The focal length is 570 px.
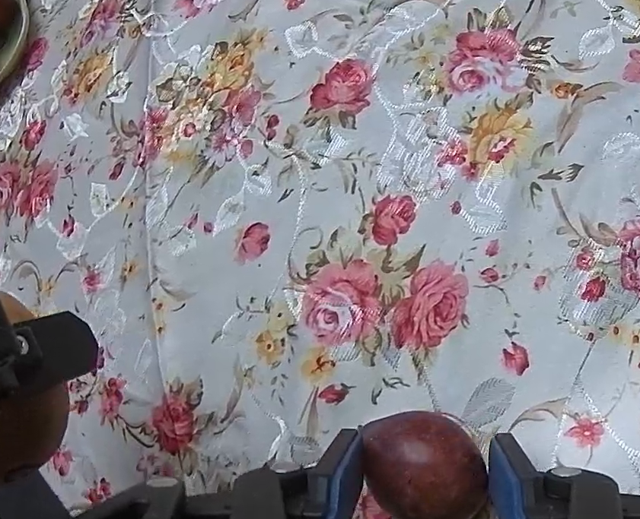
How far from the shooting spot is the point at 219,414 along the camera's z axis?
0.652ft

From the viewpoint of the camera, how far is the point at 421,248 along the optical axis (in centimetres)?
18.3

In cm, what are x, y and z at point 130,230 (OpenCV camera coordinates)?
(-7.9, -1.3, 22.6)

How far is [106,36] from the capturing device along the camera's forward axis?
25.3 centimetres

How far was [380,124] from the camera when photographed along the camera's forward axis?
0.195 meters

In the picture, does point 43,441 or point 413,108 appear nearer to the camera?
point 43,441

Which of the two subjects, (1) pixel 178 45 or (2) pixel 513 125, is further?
(1) pixel 178 45

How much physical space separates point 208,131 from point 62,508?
0.567 ft

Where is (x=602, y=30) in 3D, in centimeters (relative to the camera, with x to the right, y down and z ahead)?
(9.6, -8.5, 17.4)

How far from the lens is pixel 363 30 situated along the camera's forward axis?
20.5cm

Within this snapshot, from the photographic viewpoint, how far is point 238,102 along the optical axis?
0.709ft

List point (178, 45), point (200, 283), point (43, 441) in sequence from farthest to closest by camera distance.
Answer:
point (178, 45)
point (200, 283)
point (43, 441)

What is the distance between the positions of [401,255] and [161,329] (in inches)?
3.78

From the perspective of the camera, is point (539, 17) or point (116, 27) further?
point (116, 27)

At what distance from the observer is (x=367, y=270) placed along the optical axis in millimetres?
187

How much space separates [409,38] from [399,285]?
9.1 cm

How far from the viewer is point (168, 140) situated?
0.227m

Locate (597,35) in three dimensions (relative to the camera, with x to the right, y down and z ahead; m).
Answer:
(0.094, -0.083, 0.174)

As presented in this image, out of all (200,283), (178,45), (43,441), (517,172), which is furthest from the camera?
(178,45)

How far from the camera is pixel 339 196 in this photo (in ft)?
0.643

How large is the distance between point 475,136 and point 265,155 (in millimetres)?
77

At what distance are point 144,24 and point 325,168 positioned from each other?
4.93 inches

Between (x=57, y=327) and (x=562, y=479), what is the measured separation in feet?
0.405
